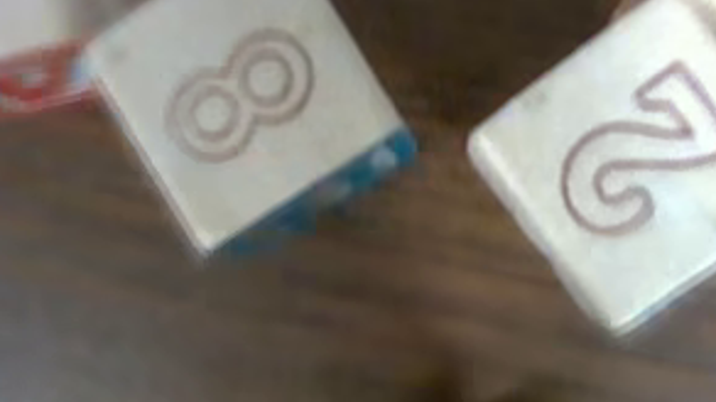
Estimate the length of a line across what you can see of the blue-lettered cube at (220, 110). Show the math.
Physical size ≈ 2.9 cm
Edge pixels: (142, 159), (349, 32)
Apparent size = sqrt((349 - 142)^2 + (159 - 32)^2) = 243 px
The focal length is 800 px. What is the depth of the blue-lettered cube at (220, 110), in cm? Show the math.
Distance = focal length * physical size / apparent size = 800 * 2.9 / 243 = 9.5 cm
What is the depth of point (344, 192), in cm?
11.1
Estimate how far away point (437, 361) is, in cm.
12.4
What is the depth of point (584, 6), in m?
0.12
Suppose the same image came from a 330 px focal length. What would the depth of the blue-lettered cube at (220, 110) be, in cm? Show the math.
Distance = focal length * physical size / apparent size = 330 * 2.9 / 243 = 3.9 cm
